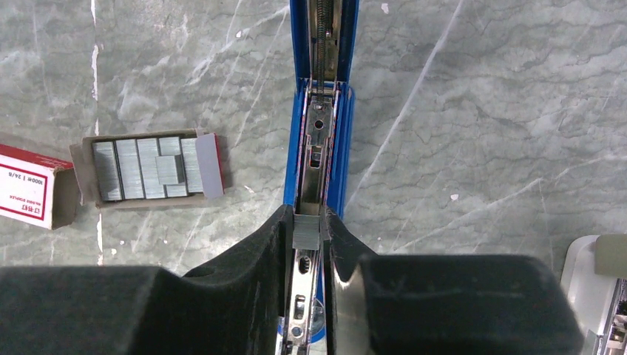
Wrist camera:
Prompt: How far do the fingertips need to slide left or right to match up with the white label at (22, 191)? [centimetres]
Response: left 16.5cm

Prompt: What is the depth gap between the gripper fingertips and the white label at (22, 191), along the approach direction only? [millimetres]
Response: 28mm

